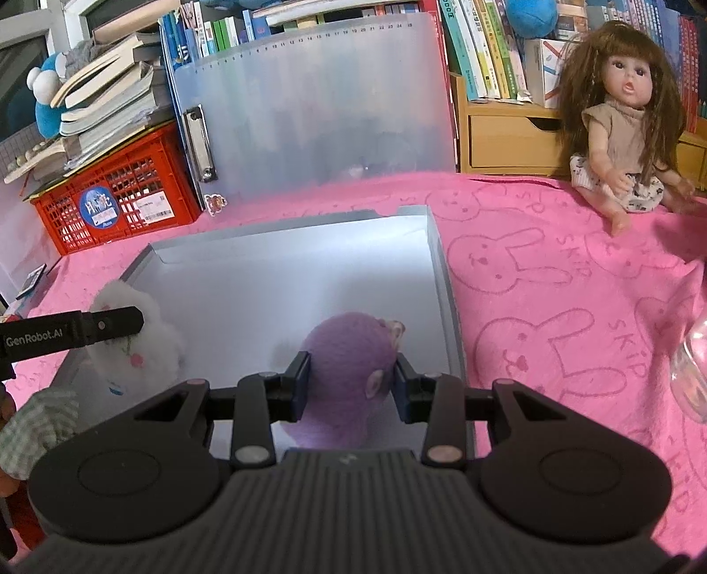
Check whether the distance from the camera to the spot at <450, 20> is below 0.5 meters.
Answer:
Yes
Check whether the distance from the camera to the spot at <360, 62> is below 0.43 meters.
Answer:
Yes
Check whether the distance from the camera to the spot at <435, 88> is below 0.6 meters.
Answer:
Yes
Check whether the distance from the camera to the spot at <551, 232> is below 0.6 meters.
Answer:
Yes
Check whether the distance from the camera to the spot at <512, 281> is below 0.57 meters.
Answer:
Yes
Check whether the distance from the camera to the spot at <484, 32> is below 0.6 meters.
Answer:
Yes
